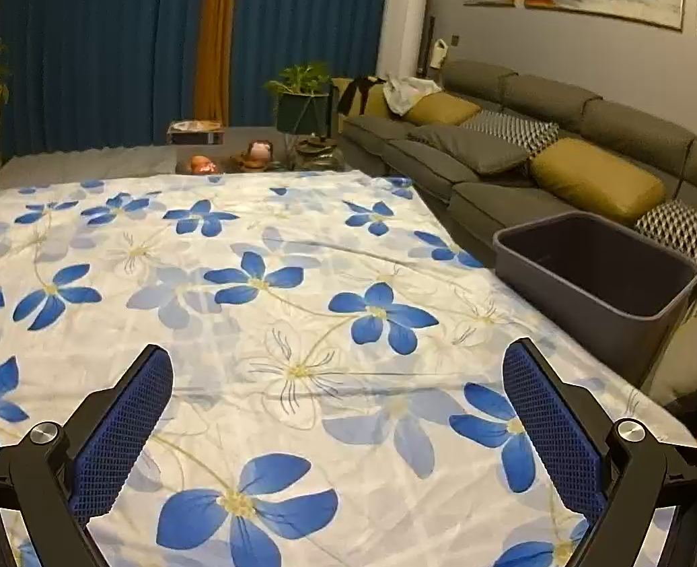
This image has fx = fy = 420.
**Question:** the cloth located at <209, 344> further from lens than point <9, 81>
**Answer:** No.

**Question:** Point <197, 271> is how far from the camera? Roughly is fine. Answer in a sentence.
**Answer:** Point <197, 271> appears at a camera distance of 36 centimeters.

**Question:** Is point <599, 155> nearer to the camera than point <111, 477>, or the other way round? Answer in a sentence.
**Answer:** Looking at point <111, 477> and point <599, 155>, the camera sits closer to point <111, 477>.

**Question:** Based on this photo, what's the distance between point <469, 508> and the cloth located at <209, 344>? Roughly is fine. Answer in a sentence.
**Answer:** From point <469, 508> to the cloth located at <209, 344> it is 21 centimeters.

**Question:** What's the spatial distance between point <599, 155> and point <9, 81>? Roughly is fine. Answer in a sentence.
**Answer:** In the real scene, point <599, 155> and point <9, 81> are separated by 396 centimeters, point to point.

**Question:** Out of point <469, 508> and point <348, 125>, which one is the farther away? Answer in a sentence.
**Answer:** Of point <469, 508> and point <348, 125>, the more distant from the viewpoint is point <348, 125>.

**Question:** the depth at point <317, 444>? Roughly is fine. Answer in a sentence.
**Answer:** The image puts point <317, 444> at a depth of 23 centimeters.

